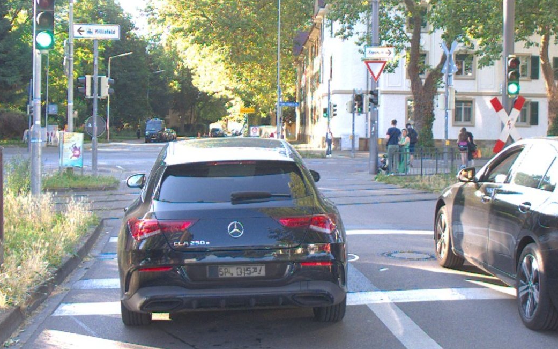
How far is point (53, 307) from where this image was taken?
7755 millimetres

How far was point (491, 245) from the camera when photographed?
7.98m

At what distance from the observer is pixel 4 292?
704cm

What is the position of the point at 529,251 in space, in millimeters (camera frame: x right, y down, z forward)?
(2004, 584, 7081)

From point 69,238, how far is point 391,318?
4.73 meters

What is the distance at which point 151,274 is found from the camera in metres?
5.90

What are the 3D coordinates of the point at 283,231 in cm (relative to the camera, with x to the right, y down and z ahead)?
(3, 37, 599)

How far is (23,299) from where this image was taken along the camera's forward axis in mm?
7091

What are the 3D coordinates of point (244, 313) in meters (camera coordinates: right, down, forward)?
(-0.24, 0.89, 5.89)

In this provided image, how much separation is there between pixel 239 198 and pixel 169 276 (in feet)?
2.30

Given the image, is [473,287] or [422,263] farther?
[422,263]

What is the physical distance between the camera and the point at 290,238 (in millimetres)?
5981

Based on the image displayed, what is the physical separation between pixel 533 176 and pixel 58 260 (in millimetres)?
4869

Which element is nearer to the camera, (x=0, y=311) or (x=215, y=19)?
(x=0, y=311)

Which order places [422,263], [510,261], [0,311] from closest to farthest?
[0,311], [510,261], [422,263]

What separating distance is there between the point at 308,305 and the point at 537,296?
2.02m

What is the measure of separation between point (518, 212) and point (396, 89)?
51501mm

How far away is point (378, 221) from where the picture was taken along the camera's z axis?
48.3ft

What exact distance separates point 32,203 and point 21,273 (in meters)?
4.65

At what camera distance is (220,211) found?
602cm

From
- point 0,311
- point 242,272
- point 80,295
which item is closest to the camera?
point 242,272

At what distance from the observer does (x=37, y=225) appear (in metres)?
12.2

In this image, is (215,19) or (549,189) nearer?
(549,189)
